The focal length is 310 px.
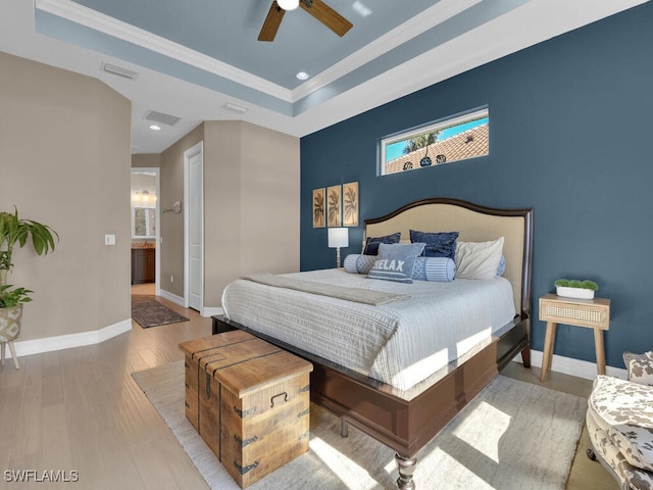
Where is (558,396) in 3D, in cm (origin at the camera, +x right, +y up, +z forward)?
(162, -106, 216)

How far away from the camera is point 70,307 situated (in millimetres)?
3111

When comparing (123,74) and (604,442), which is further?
(123,74)

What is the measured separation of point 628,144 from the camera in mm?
2289

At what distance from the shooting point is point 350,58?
133 inches

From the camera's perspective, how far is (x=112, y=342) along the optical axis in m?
3.25

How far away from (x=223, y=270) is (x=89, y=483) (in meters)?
3.18

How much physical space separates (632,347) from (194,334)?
400 centimetres

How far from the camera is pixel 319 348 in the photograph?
67.6 inches

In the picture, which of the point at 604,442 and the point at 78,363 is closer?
the point at 604,442

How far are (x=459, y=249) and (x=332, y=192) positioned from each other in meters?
2.23

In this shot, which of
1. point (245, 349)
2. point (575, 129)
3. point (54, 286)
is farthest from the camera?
point (54, 286)

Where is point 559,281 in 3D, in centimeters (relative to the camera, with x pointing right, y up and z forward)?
(183, -28, 242)

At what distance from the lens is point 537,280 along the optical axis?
2.71m

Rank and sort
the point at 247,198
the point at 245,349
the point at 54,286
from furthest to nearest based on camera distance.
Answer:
1. the point at 247,198
2. the point at 54,286
3. the point at 245,349

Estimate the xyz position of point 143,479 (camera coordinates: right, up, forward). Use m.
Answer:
(-0.83, -1.06, 1.40)

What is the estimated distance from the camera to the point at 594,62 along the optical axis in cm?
243

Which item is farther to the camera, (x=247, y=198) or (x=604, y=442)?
(x=247, y=198)

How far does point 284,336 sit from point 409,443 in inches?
37.5

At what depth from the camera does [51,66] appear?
2.98 metres

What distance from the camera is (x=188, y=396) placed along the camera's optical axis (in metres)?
1.82

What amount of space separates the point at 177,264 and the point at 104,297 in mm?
1929

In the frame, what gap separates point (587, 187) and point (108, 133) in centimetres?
464
